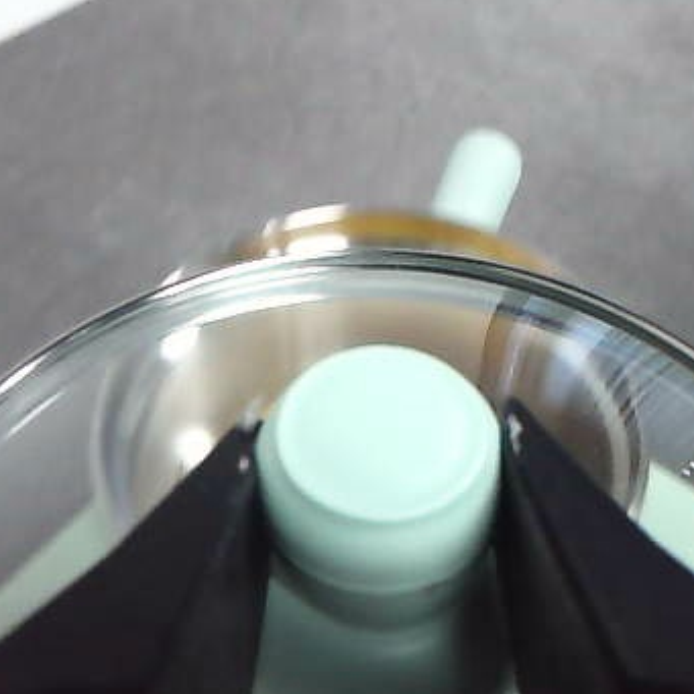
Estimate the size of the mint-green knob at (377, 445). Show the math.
True size ~ 3.0 cm
Edges: (377, 347), (377, 595)
Size in pixels = 595 - 347 = 248 px
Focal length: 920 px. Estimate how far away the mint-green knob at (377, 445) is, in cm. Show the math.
Depth = focal length * true size / size in pixels = 920 * 3.0 / 248 = 11.1 cm
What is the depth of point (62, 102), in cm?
62.2
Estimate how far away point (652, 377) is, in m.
0.18
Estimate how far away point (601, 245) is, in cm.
52.2
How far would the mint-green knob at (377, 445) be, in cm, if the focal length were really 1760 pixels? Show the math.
Depth = focal length * true size / size in pixels = 1760 * 3.0 / 248 = 21.3 cm
